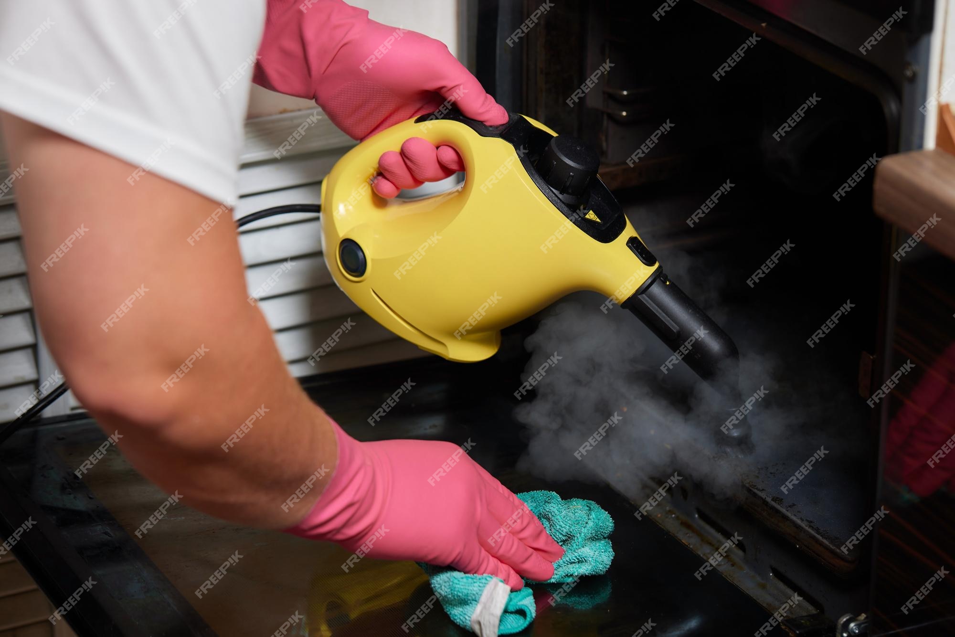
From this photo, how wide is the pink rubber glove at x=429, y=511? 0.088 meters
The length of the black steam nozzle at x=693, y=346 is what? 0.151 meters
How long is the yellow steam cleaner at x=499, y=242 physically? 0.344 meters
